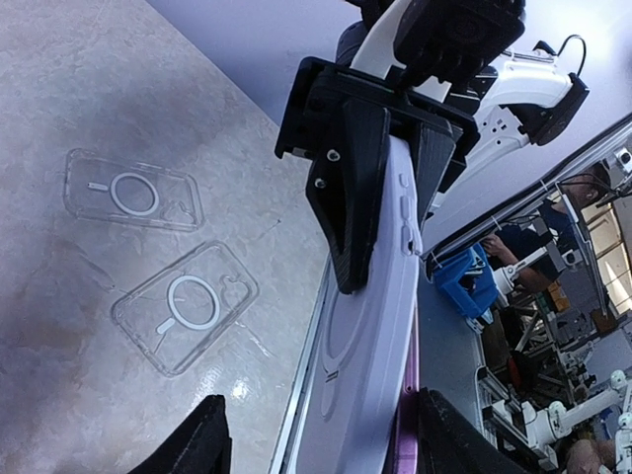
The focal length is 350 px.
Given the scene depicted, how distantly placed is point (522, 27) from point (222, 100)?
0.55 metres

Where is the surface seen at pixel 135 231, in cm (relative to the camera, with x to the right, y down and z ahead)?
(-17.1, -0.6, 29.9)

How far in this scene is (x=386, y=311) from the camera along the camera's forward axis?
0.10 meters

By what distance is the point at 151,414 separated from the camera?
0.22m

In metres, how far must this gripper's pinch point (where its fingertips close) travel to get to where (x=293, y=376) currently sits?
0.28

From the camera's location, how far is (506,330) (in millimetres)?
3609

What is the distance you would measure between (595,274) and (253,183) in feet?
2.52

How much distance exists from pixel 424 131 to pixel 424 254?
74.5 cm

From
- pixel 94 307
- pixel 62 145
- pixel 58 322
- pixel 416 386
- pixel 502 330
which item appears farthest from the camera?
pixel 502 330

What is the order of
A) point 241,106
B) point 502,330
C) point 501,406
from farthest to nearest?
point 502,330 → point 501,406 → point 241,106

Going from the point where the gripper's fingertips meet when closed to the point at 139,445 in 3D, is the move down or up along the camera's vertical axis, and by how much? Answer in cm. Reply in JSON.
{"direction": "down", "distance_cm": 10.0}

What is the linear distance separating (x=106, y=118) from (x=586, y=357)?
385.2 cm

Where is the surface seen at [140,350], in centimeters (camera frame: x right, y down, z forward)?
(-14.0, 8.9, 24.3)

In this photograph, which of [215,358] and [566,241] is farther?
[566,241]

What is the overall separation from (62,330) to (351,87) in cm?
24.8

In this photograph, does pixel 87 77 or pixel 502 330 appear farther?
pixel 502 330

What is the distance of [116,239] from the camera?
0.28 meters

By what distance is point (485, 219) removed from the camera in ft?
2.50

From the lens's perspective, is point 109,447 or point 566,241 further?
point 566,241

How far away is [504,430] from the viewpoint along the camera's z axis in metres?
0.66

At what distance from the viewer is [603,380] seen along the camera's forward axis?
2.44 m

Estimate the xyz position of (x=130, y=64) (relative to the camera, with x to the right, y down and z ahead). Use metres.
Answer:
(-0.271, -0.252, 0.415)

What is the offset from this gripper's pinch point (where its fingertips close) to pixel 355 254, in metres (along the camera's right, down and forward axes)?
(0.013, -0.045, 0.035)

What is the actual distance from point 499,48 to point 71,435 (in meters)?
0.31

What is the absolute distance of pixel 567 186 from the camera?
64.9 cm

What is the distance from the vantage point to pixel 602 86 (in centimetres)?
52.9

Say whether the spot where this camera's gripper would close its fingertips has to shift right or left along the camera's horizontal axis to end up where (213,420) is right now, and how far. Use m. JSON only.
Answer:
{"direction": "left", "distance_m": 0.027}
